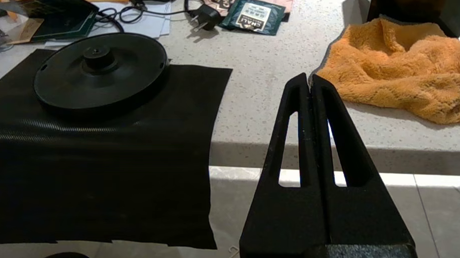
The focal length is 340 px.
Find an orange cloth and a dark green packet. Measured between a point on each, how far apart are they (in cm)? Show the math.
Orange cloth: at (399, 67), depth: about 36.8 cm
Dark green packet: at (254, 15), depth: about 46.8 cm
Gap across the image: about 18.8 cm
Depth gap = 46.8 - 36.8 = 10.0 cm
Straight-line distance = sqrt(gap across the image^2 + depth gap^2) = sqrt(18.8^2 + 10.0^2) = 21.3 cm
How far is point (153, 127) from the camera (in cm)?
32.1
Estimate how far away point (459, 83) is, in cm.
33.2
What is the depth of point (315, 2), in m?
0.53
